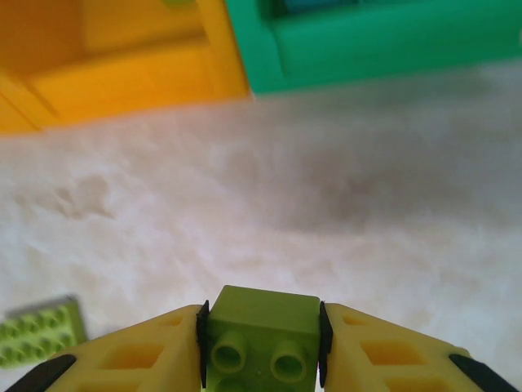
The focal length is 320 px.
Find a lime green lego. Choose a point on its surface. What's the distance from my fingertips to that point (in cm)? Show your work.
Where the fingertips would meet: at (263, 320), depth ≈ 9.3 cm
Lime green lego: at (263, 332), depth ≈ 8.2 cm
Ahead = object depth − fingertip depth = 8.2 − 9.3 = -1.1 cm
Right of the fingertips ≈ 0.0 cm
Down from the fingertips ≈ -0.1 cm
Total distance = √(ahead² + right² + down²) = √((-1.1)² + 0.0² + (-0.1)²) = 1.1 cm
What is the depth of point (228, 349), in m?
0.085
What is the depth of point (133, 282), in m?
0.198
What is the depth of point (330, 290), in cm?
17.0
